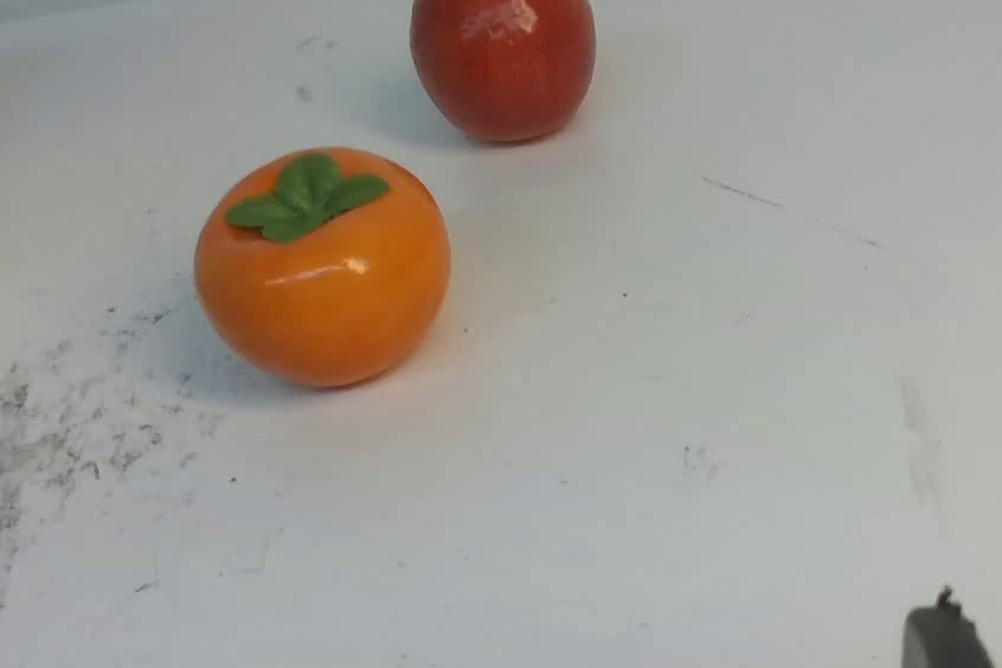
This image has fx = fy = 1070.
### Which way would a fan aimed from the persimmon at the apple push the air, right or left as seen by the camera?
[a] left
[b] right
[b]

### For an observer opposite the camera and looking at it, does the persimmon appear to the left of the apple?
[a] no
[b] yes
[a]

